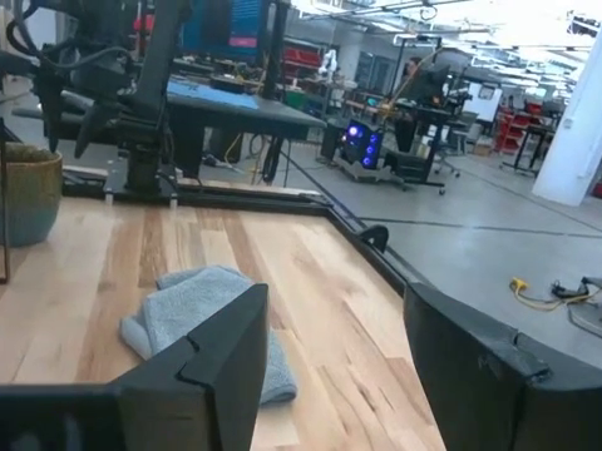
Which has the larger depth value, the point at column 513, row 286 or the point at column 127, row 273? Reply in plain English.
Of the point at column 513, row 286 and the point at column 127, row 273, the more remote from the camera is the point at column 513, row 286.
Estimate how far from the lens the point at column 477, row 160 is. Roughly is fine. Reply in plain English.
As far as I can tell, the point at column 477, row 160 is 625 cm from the camera.
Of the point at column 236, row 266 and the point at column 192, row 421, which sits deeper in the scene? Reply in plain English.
Of the point at column 236, row 266 and the point at column 192, row 421, the one sitting further away is the point at column 236, row 266.
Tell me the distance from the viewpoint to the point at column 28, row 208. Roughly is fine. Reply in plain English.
The point at column 28, row 208 appears at a camera distance of 48 cm.
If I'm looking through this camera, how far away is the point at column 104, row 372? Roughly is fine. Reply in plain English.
The range from the camera to the point at column 104, row 372 is 35 cm.
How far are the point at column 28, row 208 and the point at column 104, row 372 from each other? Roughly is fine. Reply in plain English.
As the crow flies, the point at column 28, row 208 to the point at column 104, row 372 is 25 cm.
